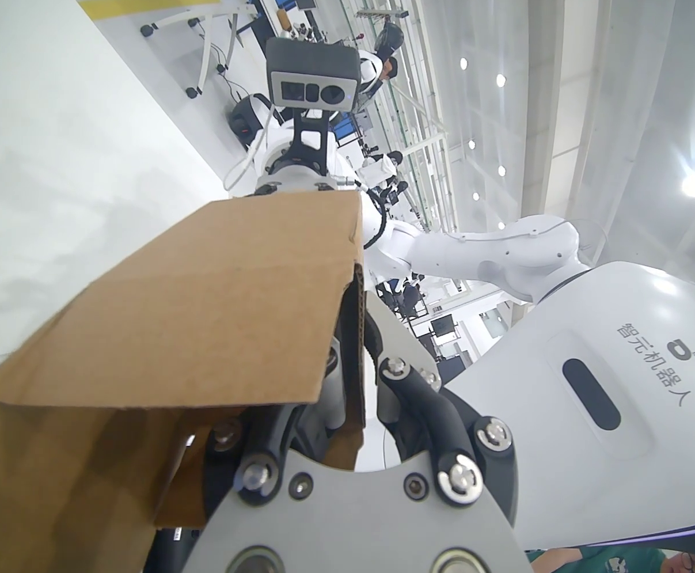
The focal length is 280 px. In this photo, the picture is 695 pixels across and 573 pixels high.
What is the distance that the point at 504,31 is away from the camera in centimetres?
382.3

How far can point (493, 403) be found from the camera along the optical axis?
0.317 m

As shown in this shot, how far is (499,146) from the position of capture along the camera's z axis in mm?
5170

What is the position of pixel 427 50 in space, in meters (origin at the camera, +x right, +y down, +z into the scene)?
(1.377, -4.132, 4.640)

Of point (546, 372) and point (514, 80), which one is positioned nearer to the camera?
point (546, 372)

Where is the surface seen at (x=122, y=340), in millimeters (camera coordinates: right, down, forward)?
(-59, 14, 72)

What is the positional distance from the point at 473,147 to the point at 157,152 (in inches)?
261.31

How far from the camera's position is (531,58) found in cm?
391.0

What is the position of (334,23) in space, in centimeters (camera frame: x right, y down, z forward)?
(-24.4, -441.5, 448.0)

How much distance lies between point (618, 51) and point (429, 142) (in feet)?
10.892

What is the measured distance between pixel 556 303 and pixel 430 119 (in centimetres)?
652.8

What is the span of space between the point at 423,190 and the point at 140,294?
6.694 metres

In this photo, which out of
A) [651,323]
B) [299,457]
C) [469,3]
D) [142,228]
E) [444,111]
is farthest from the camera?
[444,111]

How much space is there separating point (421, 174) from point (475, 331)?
3.690 m

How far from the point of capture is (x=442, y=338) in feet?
19.218

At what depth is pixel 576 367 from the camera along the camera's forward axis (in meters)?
0.255

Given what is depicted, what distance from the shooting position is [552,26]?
329.6 cm

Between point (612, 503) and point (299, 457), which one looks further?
point (612, 503)

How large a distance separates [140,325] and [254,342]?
36 millimetres

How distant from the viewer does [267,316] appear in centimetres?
7.5

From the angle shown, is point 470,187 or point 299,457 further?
point 470,187

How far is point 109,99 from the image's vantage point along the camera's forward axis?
0.356 metres

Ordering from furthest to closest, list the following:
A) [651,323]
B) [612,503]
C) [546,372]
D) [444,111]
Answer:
[444,111] > [546,372] > [651,323] > [612,503]
